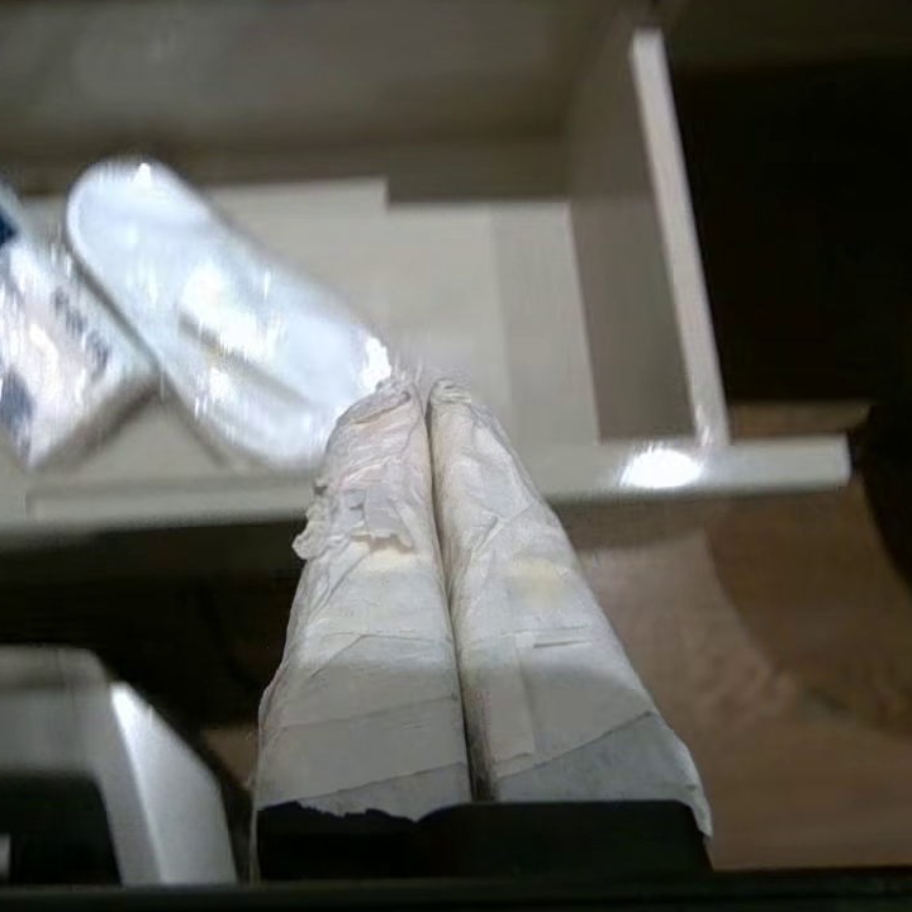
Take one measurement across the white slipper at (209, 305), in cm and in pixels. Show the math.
Physical size: about 9.7 cm
Opposite edges: (160, 367), (257, 247)
Size in the image = sqrt((257 - 160)^2 + (367 - 247)^2) = 154 px
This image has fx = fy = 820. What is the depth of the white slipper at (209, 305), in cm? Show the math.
Distance = focal length * physical size / size in the image = 820 * 9.7 / 154 = 51.6 cm
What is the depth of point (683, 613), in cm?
90.7
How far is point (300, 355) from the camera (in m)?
0.495
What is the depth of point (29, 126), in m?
0.556
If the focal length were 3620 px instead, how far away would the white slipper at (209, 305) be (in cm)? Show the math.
Distance = focal length * physical size / size in the image = 3620 * 9.7 / 154 = 228.0 cm
